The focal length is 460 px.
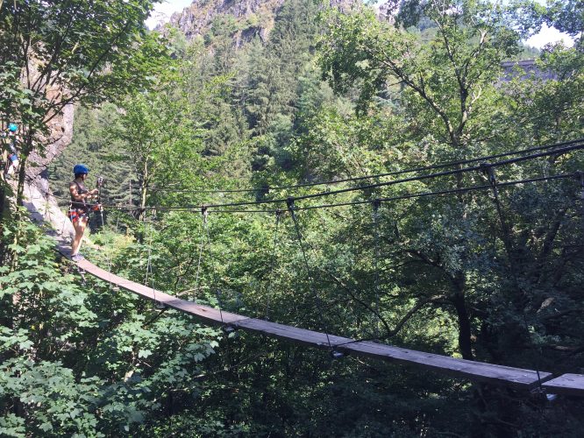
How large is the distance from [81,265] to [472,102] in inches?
254

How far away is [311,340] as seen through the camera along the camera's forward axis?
3004mm

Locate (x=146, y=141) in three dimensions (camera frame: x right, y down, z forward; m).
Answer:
(-3.32, -1.78, 10.64)

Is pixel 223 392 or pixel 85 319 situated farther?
pixel 223 392

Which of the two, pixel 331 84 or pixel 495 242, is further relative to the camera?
pixel 331 84

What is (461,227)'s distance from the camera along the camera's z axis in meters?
5.44

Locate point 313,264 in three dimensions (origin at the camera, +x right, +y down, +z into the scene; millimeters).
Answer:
(320, 673, 6922)

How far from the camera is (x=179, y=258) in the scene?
7.45 metres

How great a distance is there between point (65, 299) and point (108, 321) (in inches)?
18.6

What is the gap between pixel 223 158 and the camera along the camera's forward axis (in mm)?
12930

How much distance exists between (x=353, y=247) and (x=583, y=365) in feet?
10.3

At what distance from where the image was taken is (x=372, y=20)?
7.44m

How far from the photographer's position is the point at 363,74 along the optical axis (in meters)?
7.81

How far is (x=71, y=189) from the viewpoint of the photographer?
17.2ft

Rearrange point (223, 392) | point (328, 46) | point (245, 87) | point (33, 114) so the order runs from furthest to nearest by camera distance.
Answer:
point (245, 87) → point (328, 46) → point (223, 392) → point (33, 114)

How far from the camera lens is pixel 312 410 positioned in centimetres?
606

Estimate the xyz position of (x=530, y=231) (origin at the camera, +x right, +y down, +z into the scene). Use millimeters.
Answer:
(3023, 161, 5898)

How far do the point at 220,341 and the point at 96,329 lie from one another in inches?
68.9

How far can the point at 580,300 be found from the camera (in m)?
5.38

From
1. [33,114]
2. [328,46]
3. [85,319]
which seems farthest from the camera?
[328,46]

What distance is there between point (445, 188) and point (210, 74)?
116 feet

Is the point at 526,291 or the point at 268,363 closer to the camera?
the point at 526,291

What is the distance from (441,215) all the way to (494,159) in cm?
113
